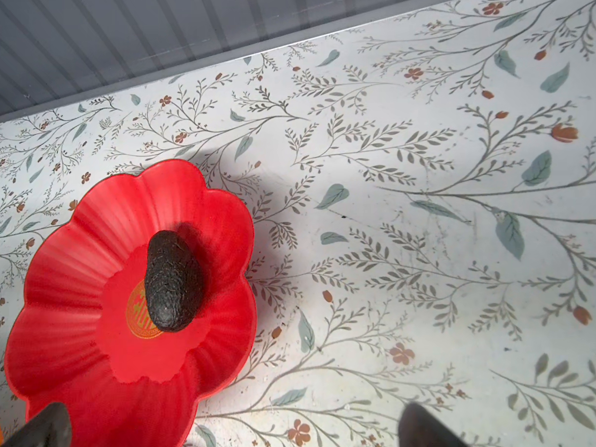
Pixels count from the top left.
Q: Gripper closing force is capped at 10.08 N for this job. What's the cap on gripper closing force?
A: The closing force is capped at 10.08 N.
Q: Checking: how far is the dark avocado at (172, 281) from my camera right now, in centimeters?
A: 25.4 cm.
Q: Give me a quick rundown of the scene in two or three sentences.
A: A red scalloped bowl with a dark, bumpy oval item in it sits on a pale surface printed with leafy vines and small flowers. A grey ridged panel or edge runs along the top, and two dark blurry shapes, probably gripper tips, show at the bottom.
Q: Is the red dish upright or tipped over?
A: It's upright, with its open side facing up.
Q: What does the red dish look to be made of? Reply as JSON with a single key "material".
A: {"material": "plastic"}
